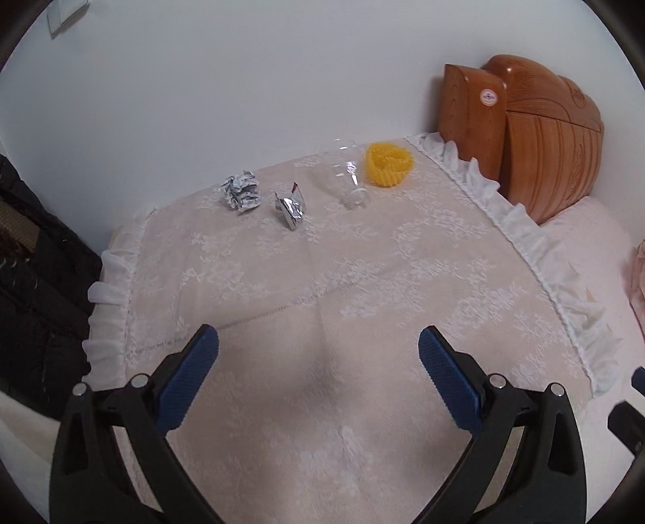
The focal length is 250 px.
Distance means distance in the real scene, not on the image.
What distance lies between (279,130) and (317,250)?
24.4 centimetres

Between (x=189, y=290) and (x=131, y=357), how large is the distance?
125 millimetres

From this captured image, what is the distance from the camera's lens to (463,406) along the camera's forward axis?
0.064 metres

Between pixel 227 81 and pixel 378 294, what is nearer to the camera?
pixel 378 294

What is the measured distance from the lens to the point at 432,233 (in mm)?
305

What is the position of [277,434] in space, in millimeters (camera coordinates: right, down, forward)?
(-36, 154, 182)

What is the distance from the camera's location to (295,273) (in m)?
0.290

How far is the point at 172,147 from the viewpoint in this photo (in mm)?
343

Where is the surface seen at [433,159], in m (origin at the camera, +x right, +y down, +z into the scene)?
(0.224, -0.201, 0.414)

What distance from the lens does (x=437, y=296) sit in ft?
0.817

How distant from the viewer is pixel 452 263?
272 millimetres

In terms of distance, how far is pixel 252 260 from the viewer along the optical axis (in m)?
0.309

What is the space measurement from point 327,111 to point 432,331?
0.421 metres

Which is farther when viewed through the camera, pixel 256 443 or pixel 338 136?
pixel 338 136

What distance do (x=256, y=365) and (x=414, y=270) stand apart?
0.663 ft

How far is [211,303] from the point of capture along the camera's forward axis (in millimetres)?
276

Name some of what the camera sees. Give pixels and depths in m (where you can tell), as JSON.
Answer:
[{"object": "clear plastic cup", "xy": [350, 184]}, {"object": "crumpled foil wad", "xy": [241, 191], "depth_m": 0.350}, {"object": "smaller foil wrapper", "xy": [290, 207], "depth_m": 0.314}, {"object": "yellow ridged cup", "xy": [389, 164], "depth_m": 0.353}]

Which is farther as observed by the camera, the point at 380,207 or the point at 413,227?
the point at 380,207
